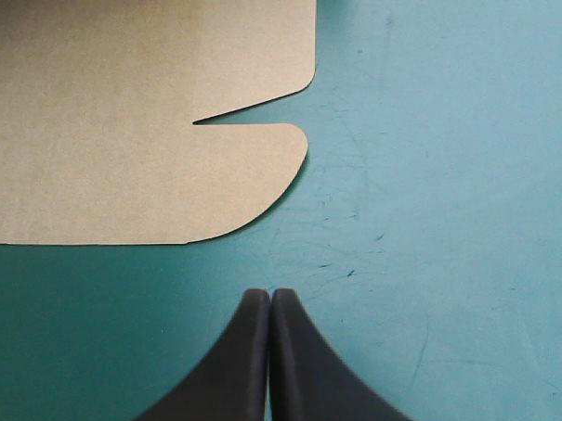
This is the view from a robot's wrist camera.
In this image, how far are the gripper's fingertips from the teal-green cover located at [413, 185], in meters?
The distance from the fingertips to the teal-green cover located at [413, 185] is 0.236 m.
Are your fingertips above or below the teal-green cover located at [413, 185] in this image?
The fingertips appear below the teal-green cover located at [413, 185] in the image.
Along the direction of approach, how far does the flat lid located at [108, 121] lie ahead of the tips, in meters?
The remaining forward travel before the fingers are even with the flat lid located at [108, 121] is 0.278 m.
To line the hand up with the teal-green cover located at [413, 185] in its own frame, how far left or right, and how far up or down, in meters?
The sideways and vertical offset from the gripper's axis to the teal-green cover located at [413, 185] is 0.105 m to the right and 0.033 m down.
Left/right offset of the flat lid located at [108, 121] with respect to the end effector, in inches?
The side-to-side move that centers the gripper on the flat lid located at [108, 121] is 5.2 in to the left.
